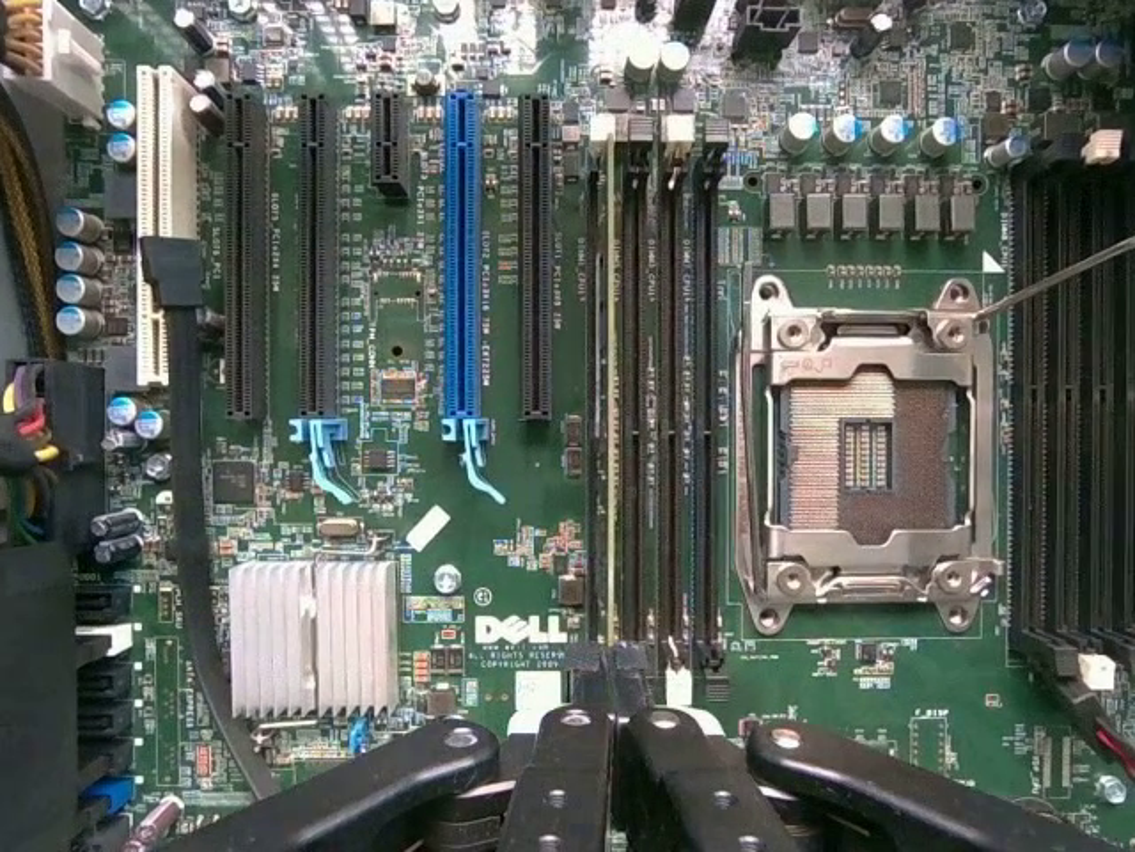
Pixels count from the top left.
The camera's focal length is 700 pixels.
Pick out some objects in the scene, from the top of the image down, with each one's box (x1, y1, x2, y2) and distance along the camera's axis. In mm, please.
- silver cylindrical capacitor: [1041, 39, 1094, 82]; 198 mm
- silver cylindrical capacitor: [656, 41, 692, 87]; 194 mm
- white expansion slot: [137, 66, 199, 385]; 184 mm
- black expansion slot: [223, 91, 271, 421]; 190 mm
- black expansion slot: [371, 92, 411, 201]; 192 mm
- black expansion slot: [298, 94, 339, 417]; 193 mm
- black expansion slot: [518, 94, 553, 421]; 197 mm
- silver cylindrical capacitor: [779, 112, 818, 156]; 194 mm
- silver cylindrical capacitor: [869, 114, 908, 156]; 195 mm
- silver cylindrical capacitor: [821, 114, 858, 156]; 194 mm
- silver cylindrical capacitor: [919, 117, 959, 160]; 195 mm
- silver cylindrical capacitor: [984, 135, 1030, 169]; 197 mm
- silver cylindrical capacitor: [55, 206, 105, 243]; 191 mm
- black flat cable: [140, 238, 280, 799]; 179 mm
- silver cylindrical capacitor: [55, 241, 105, 275]; 191 mm
- silver cylindrical capacitor: [55, 273, 101, 307]; 191 mm
- silver CPU socket: [734, 275, 1002, 635]; 201 mm
- silver cylindrical capacitor: [55, 305, 105, 341]; 191 mm
- silver cylindrical capacitor: [90, 508, 145, 538]; 191 mm

